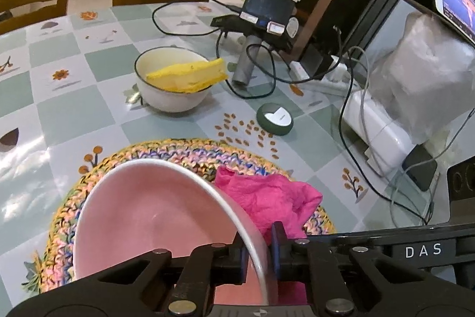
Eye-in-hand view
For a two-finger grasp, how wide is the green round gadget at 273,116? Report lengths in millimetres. Approximately 60 millimetres.
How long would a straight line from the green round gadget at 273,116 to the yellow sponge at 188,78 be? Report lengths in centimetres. Approximately 16.2 centimetres.
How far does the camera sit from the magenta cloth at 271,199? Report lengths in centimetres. Approximately 17.1 centimetres.
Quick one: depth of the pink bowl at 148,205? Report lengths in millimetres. Approximately 160 millimetres.
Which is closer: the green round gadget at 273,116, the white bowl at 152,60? The white bowl.
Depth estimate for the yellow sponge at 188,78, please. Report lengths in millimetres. Approximately 294 millimetres.
